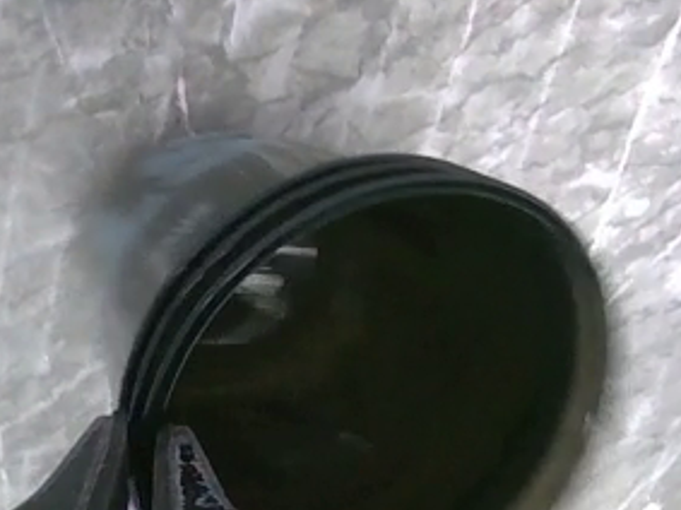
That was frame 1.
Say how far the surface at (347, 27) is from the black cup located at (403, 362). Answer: 4.1 inches
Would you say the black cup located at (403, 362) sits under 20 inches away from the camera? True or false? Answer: true
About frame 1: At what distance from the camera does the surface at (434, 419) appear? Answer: 7.7 inches
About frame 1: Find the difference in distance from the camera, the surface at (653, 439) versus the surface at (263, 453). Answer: 7.1 inches
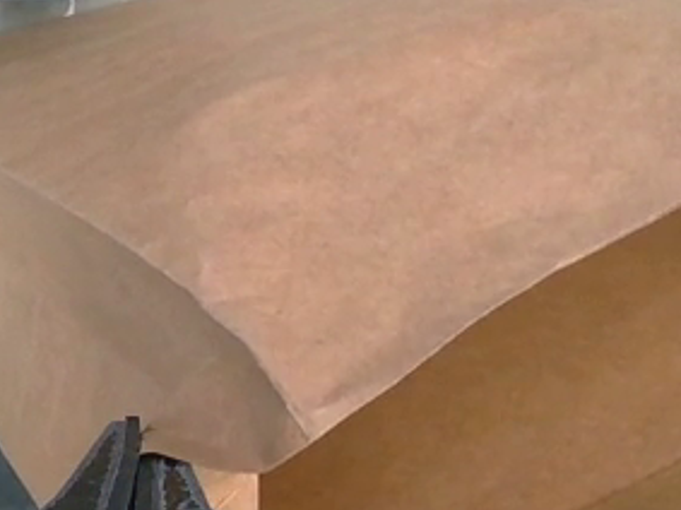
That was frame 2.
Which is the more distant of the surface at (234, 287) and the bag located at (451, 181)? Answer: the bag located at (451, 181)
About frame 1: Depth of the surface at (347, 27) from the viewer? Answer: 10.4 inches
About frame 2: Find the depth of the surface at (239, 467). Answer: 4.9 inches
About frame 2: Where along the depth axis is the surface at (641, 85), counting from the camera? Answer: 6.8 inches
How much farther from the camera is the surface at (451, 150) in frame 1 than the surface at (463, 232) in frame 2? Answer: 6.0 inches
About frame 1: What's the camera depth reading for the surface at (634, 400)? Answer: 14.4 inches
